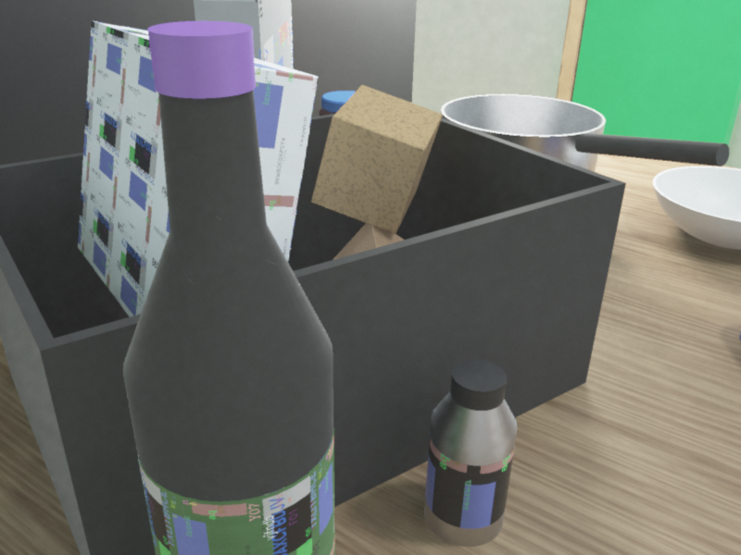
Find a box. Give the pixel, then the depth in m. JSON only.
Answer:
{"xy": [375, 157], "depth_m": 0.503}

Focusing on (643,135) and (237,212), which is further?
(643,135)

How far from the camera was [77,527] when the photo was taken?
366 millimetres

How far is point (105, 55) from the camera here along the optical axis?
436 mm

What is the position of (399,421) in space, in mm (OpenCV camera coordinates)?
(19, 91, 439)

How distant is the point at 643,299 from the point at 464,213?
0.691ft

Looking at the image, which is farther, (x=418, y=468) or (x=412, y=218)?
(x=412, y=218)

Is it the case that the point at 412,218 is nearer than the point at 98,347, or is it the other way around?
the point at 98,347

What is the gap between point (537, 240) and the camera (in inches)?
17.55

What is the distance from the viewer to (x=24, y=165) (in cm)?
48.9

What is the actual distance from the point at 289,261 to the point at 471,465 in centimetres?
32.8

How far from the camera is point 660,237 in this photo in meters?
0.814

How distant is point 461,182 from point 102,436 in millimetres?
390

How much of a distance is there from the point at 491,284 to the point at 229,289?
9.76 inches

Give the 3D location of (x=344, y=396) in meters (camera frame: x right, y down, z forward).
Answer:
(-0.015, 0.069, 0.400)

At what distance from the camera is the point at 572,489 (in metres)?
0.452

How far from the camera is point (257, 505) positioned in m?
0.244

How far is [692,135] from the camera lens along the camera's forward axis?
9.846ft
